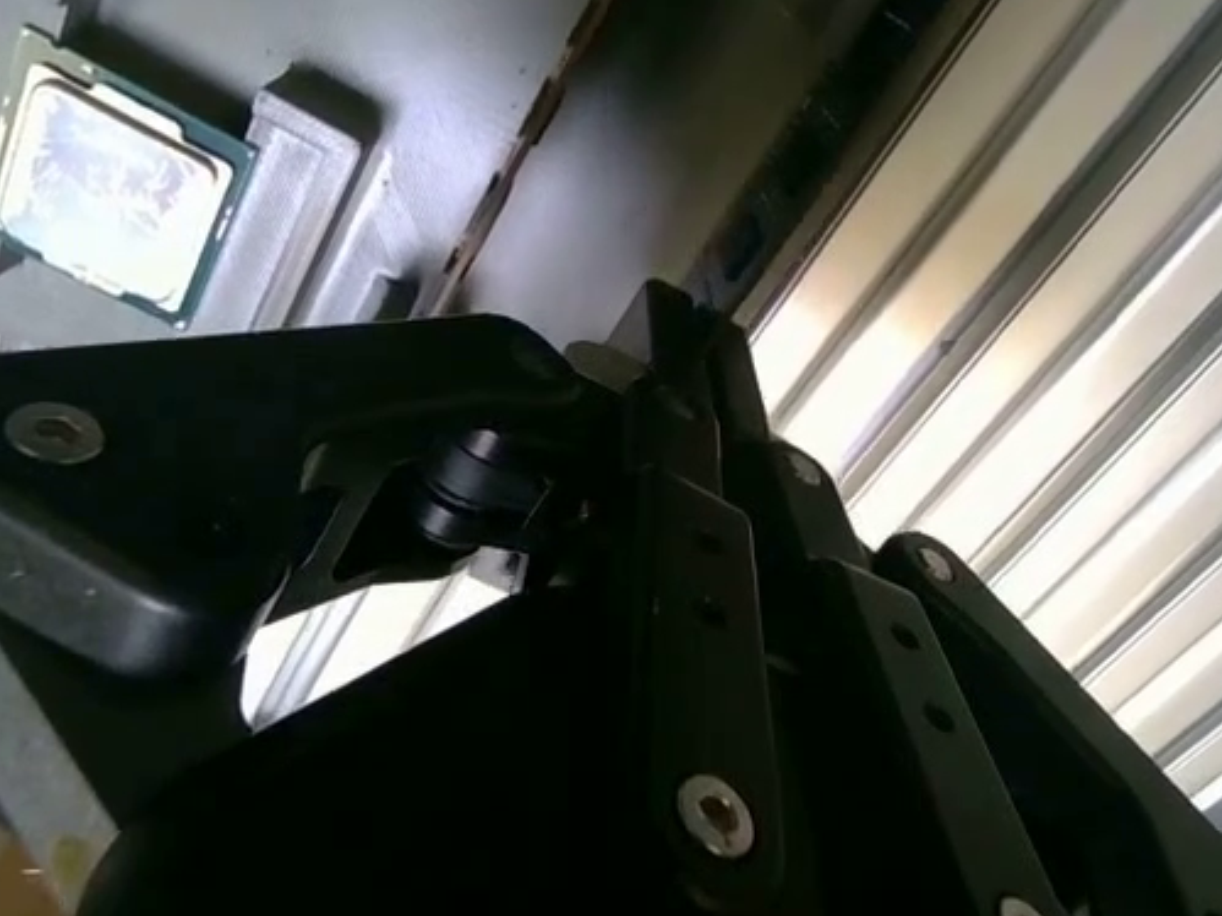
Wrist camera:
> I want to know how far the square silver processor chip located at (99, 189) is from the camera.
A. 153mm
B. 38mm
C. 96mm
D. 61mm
A
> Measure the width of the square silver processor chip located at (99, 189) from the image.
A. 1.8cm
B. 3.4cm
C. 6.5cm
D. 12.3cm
B
